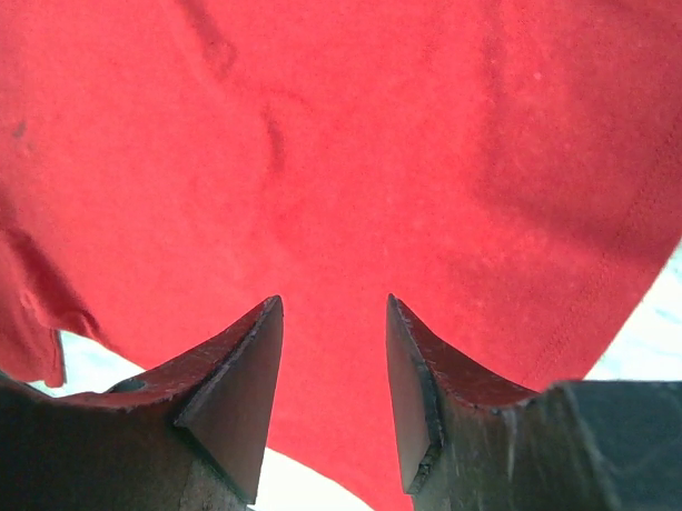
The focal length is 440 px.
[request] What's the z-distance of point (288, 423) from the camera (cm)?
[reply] 32.4 cm
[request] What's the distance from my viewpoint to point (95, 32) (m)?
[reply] 0.266 m
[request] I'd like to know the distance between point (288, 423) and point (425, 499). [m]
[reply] 0.263 m
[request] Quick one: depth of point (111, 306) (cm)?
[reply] 35.3 cm
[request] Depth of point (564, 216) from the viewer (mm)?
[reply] 203 mm
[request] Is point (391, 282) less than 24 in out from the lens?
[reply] Yes
